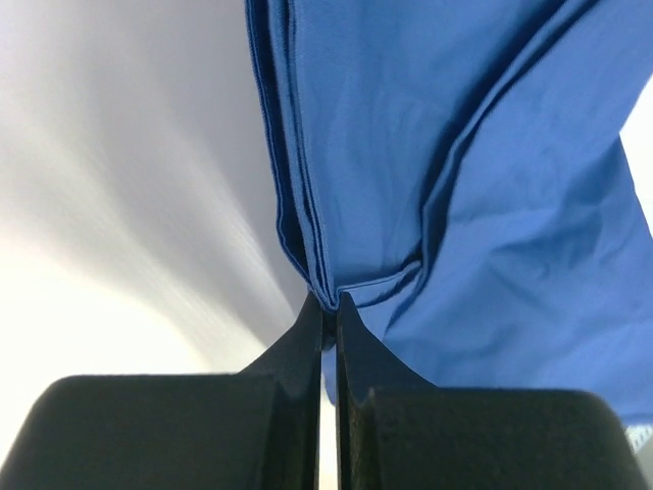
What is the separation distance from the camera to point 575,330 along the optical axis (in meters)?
0.33

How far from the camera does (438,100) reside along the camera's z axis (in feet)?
0.78

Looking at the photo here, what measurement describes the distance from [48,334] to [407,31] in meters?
0.25

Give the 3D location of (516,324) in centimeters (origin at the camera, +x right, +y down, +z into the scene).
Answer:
(14.4, 6.0, 31.1)

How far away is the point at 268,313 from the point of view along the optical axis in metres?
0.26

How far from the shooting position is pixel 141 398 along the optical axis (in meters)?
0.03

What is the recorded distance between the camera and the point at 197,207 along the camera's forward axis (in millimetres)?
223

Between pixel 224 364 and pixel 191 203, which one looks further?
pixel 224 364

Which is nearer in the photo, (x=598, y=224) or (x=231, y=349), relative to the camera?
(x=231, y=349)

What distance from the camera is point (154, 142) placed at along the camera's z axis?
8.10 inches

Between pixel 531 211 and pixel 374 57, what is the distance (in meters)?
0.17

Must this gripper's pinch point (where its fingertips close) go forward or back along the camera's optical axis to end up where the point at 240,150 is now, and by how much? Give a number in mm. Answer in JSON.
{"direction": "forward", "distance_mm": 75}

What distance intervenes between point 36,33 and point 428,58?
0.19 metres

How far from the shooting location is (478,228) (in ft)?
0.92

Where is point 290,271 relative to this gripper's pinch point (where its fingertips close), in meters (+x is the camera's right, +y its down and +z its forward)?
(-0.027, -0.006, 0.109)

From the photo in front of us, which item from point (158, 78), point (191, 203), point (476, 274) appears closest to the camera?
point (158, 78)

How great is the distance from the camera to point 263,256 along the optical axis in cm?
24.7

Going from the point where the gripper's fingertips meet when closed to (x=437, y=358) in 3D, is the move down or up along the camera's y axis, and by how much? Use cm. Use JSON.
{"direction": "down", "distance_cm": 6.4}

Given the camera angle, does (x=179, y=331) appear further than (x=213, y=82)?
Yes

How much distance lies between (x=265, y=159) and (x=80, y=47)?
101 millimetres

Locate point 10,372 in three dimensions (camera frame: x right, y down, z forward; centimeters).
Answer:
(-16.8, 6.5, 20.5)

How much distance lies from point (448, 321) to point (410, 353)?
0.04 m

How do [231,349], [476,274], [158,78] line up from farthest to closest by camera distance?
[476,274] → [231,349] → [158,78]

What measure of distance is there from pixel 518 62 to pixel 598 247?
6.78 inches

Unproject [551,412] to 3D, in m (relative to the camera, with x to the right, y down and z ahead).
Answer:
(0.018, 0.014, 0.032)

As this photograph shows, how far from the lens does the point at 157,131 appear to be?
20.5cm

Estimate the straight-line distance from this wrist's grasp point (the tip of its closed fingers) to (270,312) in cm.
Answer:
11.9
